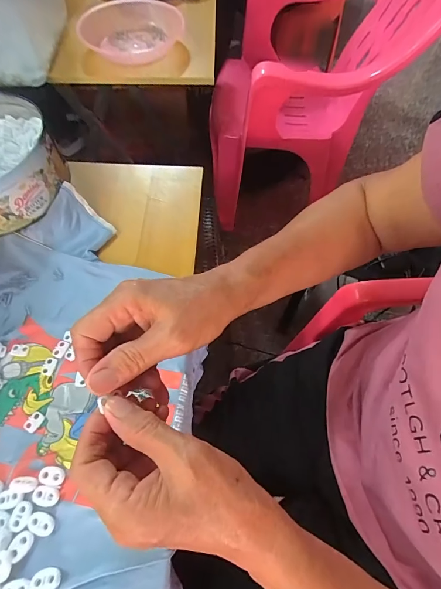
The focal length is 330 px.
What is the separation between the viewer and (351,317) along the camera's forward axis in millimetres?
496

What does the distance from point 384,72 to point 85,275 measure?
0.677 metres

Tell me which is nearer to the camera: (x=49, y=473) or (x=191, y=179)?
(x=49, y=473)

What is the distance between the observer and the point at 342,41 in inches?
53.56

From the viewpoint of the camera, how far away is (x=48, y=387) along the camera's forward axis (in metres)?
0.331

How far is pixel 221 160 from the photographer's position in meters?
0.972

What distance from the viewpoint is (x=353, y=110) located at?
31.49 inches

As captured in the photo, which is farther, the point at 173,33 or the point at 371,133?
the point at 371,133

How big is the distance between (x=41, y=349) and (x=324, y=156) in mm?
871

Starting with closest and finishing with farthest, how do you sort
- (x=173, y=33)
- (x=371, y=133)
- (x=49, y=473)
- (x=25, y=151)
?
(x=49, y=473)
(x=25, y=151)
(x=173, y=33)
(x=371, y=133)

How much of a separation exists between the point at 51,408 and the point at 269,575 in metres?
0.243

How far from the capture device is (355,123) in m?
0.841

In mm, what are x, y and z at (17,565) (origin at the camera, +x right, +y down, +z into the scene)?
(-165, 220, 258)

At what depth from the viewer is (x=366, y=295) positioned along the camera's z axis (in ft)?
1.472

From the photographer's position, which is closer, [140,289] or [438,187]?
[140,289]

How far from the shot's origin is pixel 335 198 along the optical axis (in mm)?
348

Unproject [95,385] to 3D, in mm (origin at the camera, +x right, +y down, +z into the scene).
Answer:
(-81, 59, 209)

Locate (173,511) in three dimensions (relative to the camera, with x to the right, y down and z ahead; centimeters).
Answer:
(-2.6, 11.9, 17.7)

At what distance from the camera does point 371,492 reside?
29.2 centimetres

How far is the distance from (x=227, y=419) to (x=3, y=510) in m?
0.286

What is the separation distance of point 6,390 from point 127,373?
19.7 centimetres

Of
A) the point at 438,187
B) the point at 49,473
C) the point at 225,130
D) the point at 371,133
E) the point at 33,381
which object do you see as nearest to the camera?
the point at 438,187

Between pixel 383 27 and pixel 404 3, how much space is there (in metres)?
0.060
